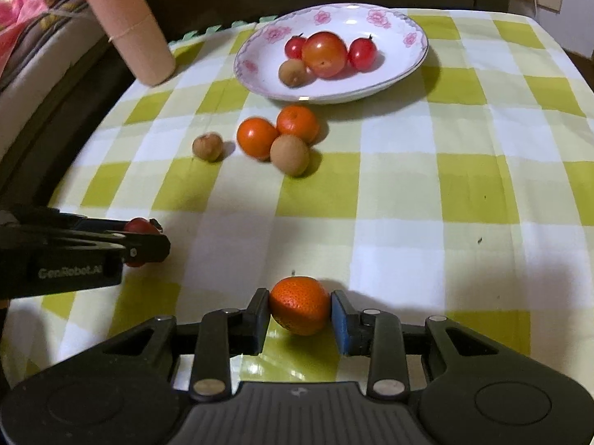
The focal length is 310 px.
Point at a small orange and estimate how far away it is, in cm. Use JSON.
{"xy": [255, 134], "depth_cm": 21.4}
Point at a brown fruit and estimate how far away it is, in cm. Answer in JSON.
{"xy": [292, 73], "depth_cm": 24.2}
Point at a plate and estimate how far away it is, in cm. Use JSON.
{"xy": [401, 42], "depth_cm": 24.6}
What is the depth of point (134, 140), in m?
0.29
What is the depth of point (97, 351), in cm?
6.1
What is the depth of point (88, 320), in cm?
19.5
